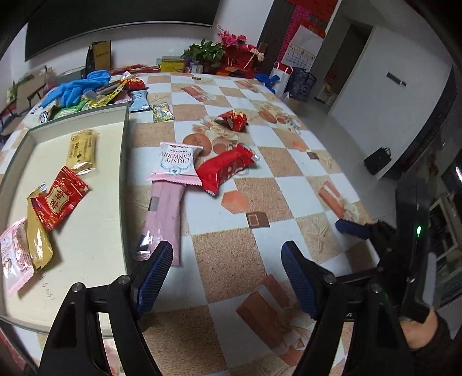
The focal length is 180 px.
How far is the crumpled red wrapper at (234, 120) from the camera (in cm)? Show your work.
Actual span ≈ 4.4 cm
Edges: (222, 113), (246, 126)
Span in pixels = √((246 − 222)² + (126 − 113)²) = 27 px
Distance from the camera = focal length × actual span ÷ span in pixels = 180 × 4.4 ÷ 27 = 29.3 cm
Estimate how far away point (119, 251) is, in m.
0.13
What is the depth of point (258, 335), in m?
0.12
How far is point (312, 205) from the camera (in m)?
0.23
